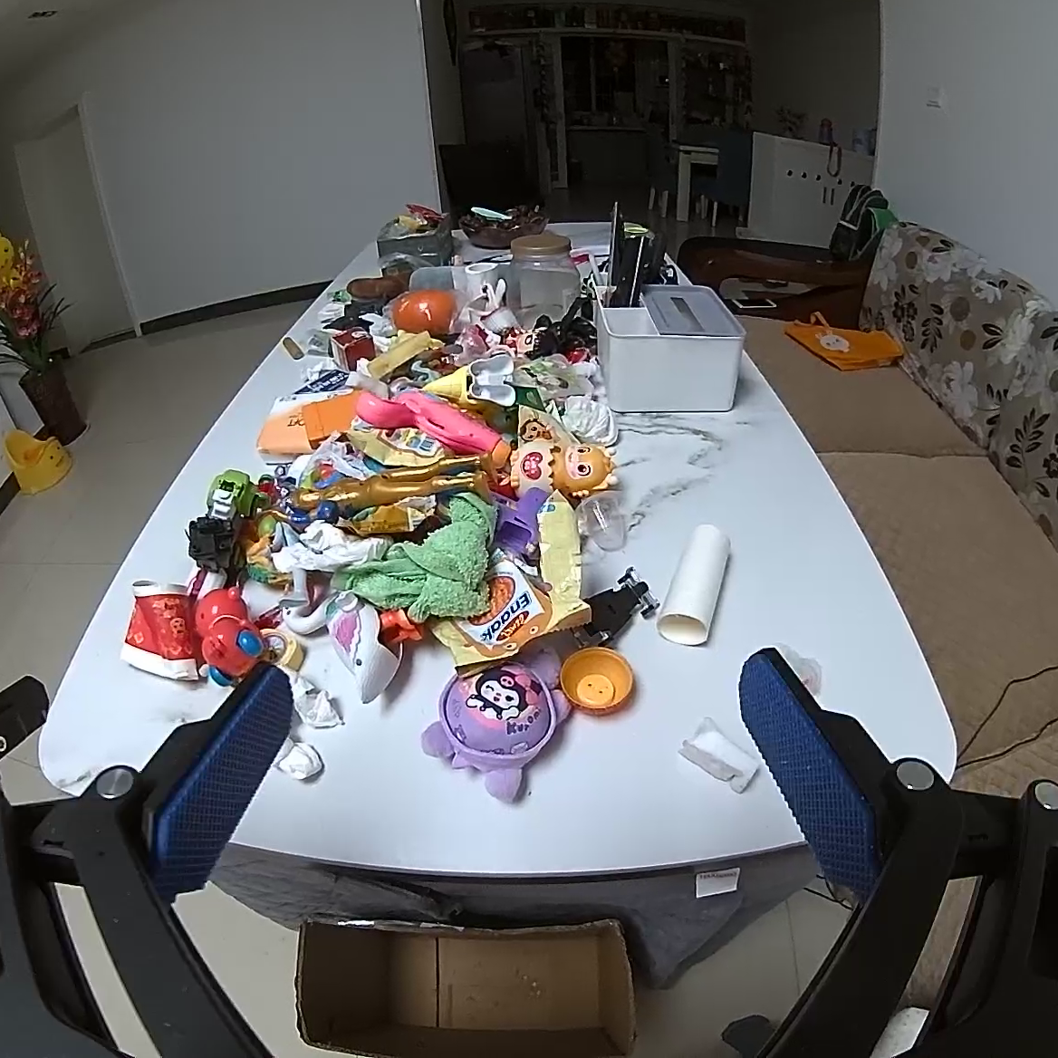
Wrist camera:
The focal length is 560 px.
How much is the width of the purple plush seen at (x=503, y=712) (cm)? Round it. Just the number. 7
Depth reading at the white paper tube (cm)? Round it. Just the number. 39
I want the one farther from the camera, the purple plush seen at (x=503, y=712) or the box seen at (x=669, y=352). box
